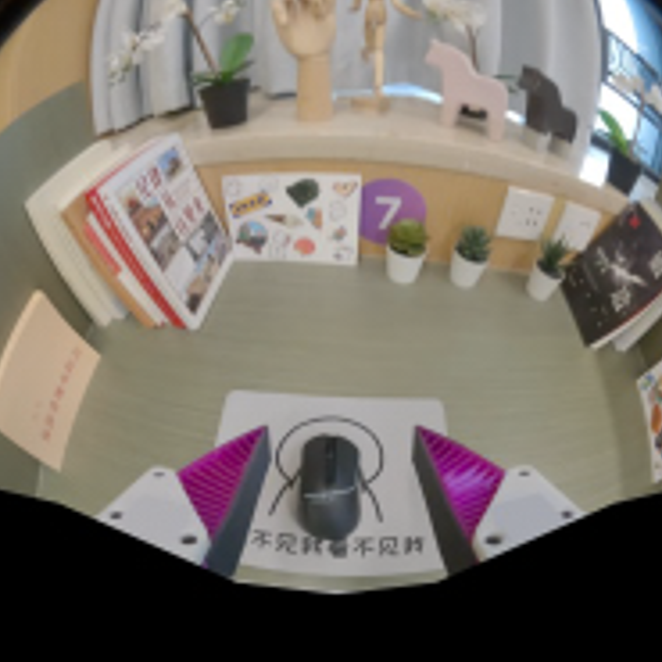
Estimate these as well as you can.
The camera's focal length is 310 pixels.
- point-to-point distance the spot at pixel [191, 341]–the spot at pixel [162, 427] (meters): 0.130
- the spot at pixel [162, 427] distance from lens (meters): 0.331
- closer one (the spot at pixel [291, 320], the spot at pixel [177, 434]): spot at pixel [177, 434]
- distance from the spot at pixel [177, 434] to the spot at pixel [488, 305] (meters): 0.468
